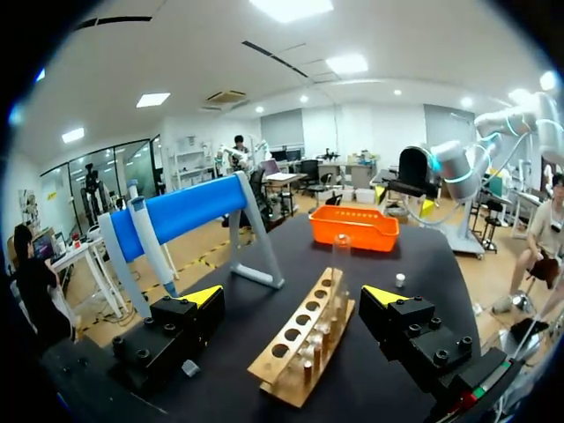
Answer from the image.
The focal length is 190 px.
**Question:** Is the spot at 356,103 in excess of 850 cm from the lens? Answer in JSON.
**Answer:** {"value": false}

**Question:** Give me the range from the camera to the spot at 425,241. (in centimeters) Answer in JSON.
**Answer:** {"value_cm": 56}

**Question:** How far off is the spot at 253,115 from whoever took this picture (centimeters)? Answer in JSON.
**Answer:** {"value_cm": 541}

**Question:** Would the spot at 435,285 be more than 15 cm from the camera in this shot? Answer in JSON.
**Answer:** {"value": true}

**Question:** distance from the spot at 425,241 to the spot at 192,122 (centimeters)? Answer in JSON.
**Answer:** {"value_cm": 532}

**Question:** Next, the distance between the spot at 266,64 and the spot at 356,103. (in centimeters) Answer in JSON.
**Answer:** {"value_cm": 300}

